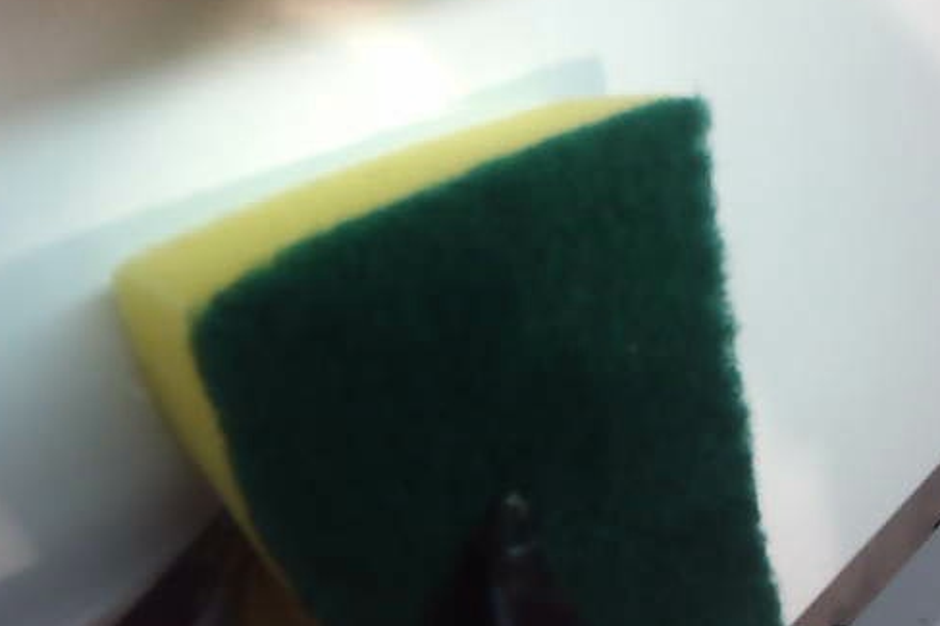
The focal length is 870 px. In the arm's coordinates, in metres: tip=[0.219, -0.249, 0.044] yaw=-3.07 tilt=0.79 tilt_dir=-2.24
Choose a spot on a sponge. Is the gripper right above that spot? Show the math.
Sponge: at (474, 316)
Going straight down, the gripper lands at: (370, 539)
Offset right in the picture ≈ 0.006 m
Offset up in the picture ≈ 0.025 m
Picture right, in the arm's axes = (cos(yaw), sin(yaw)) = (cos(-3.07), sin(-3.07)) = (-0.997, -0.072)
Picture up, in the arm's axes = (-sin(yaw), cos(yaw)) = (0.072, -0.997)
Move = offset right × picture right + offset up × picture up = 0.006 × (-0.997, -0.072) + 0.025 × (0.072, -0.997) = (-0.004, -0.025) m
Target = tip + move = (0.219, -0.249) + (-0.004, -0.025) = (0.215, -0.274) m
Length of the move = √((-0.004)² + (-0.025)²) = 0.025 m
Lined up (within 0.02 m)? 0.025 ≥ 0.02, so no
